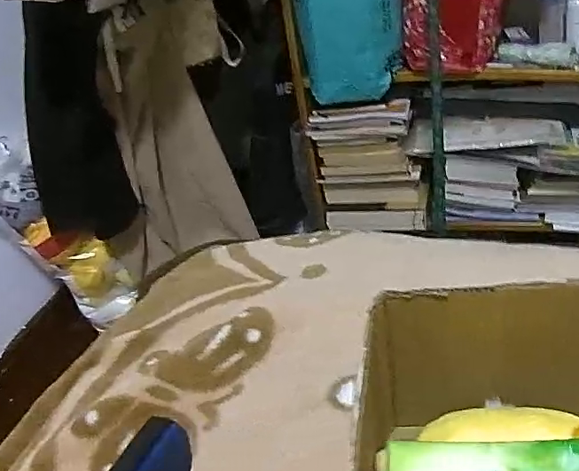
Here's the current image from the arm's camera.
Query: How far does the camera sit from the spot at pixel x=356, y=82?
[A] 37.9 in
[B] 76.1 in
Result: [A]
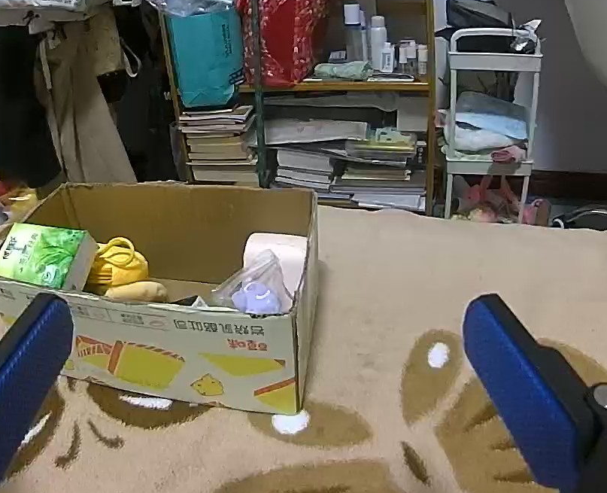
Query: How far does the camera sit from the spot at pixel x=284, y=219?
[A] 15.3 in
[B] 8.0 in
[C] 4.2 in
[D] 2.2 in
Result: [A]
